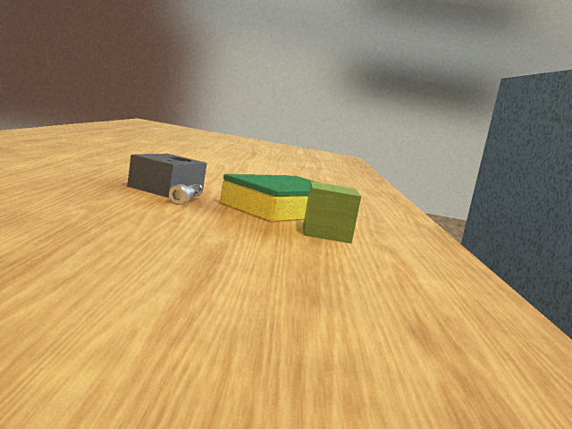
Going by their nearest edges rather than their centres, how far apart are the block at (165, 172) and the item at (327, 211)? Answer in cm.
roughly 13 cm
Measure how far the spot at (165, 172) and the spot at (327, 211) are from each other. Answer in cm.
roughly 17 cm
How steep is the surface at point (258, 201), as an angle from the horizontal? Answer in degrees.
roughly 90 degrees
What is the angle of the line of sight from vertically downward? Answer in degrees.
roughly 79 degrees
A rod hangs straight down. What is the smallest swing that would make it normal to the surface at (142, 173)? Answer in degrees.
roughly 90 degrees
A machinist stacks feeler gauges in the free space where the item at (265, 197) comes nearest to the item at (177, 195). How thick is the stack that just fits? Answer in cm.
roughly 2 cm
